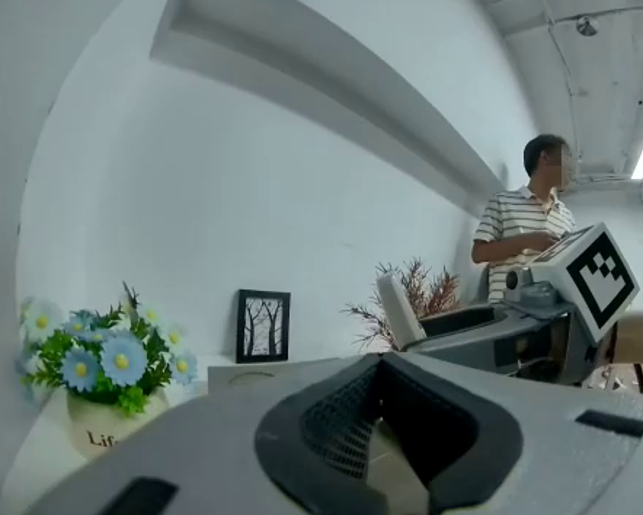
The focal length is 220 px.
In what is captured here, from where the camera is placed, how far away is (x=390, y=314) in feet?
0.505

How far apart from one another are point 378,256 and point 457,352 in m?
0.551

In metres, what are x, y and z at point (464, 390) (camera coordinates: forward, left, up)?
(0.062, -0.049, -0.050)

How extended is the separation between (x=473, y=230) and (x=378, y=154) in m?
0.764

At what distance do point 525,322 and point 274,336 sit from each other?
0.472m

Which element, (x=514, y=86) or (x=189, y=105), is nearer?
(x=189, y=105)

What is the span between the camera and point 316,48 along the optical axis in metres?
0.410

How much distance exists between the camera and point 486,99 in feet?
2.316

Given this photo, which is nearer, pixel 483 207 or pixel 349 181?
pixel 349 181

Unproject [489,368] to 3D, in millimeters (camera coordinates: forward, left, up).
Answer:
(106, -104, -75)

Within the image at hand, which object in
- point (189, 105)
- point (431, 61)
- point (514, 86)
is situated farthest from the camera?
point (514, 86)

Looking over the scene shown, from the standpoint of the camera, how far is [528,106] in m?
1.306

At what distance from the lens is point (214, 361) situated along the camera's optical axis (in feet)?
1.433

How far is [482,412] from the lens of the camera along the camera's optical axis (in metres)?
0.049

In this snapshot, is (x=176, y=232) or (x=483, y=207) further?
(x=483, y=207)

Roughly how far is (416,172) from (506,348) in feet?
2.489

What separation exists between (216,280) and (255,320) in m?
0.117

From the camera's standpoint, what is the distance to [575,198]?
2.580 m

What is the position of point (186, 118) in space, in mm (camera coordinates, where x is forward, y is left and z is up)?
(382, 283, 269)

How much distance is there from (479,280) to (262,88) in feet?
4.376

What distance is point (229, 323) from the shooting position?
0.463 metres

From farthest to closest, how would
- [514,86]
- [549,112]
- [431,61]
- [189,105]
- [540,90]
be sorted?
[549,112]
[540,90]
[514,86]
[431,61]
[189,105]

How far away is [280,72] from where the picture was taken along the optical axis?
1.480ft
